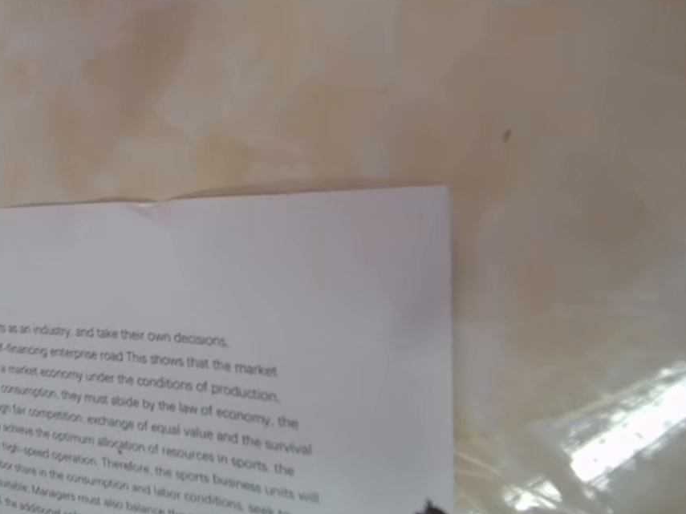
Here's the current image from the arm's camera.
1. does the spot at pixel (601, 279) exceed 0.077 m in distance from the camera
yes
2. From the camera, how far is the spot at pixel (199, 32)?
Depth: 0.124 m.
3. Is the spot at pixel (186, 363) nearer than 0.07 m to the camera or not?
no
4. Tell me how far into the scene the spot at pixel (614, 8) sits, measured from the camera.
It's 0.118 m away.
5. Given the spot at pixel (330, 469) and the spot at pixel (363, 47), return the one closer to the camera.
The spot at pixel (363, 47) is the nearer one.
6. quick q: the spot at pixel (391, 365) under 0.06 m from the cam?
no
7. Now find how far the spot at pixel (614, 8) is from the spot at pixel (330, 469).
They're about 0.112 m apart.
